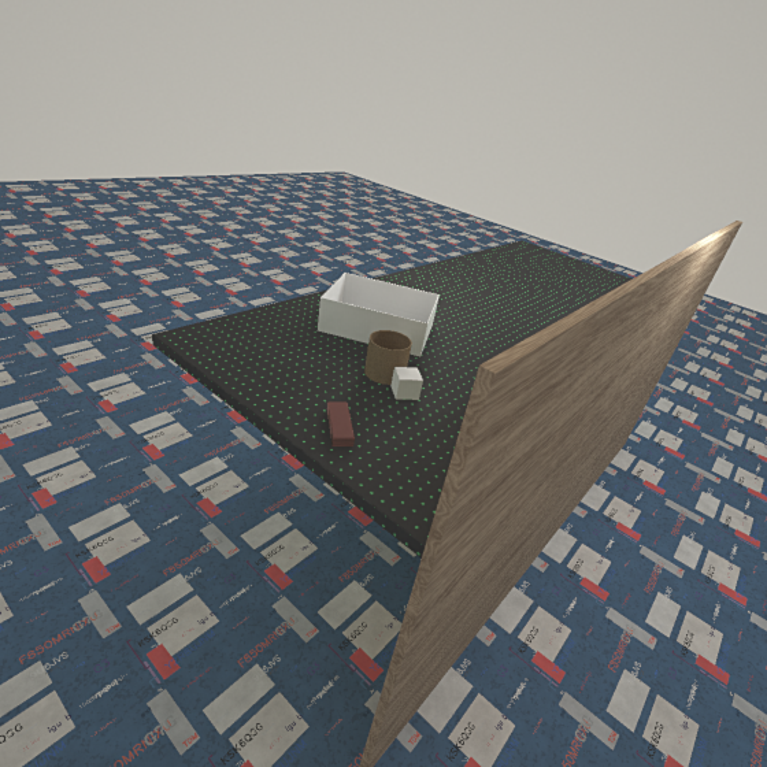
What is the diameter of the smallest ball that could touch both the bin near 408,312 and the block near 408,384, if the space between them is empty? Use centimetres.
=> 14.3
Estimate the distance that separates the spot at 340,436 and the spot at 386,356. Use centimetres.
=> 23.6
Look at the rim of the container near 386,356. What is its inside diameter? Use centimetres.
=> 8.6
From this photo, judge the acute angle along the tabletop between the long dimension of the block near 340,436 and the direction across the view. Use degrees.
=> 80
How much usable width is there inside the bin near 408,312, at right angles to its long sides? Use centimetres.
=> 19.3
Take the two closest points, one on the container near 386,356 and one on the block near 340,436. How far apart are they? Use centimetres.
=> 12.9
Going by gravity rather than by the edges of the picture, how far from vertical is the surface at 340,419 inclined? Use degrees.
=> 90
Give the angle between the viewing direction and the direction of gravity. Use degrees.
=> 58
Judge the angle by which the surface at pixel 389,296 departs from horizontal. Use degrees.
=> 90
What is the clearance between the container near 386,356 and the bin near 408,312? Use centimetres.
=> 7.2
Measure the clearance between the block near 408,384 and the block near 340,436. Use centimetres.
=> 11.4
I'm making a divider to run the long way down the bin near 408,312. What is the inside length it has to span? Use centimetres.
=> 25.7
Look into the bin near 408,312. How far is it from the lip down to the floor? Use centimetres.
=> 8.6
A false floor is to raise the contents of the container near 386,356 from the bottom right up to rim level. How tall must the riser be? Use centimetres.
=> 8.2
